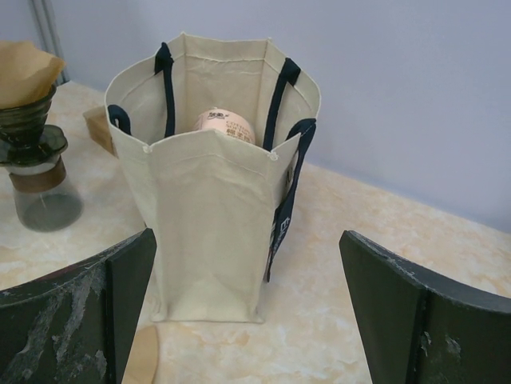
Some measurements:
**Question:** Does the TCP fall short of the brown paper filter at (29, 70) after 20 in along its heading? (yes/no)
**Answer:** no

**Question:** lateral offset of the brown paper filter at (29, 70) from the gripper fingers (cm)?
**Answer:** 25.1 cm left

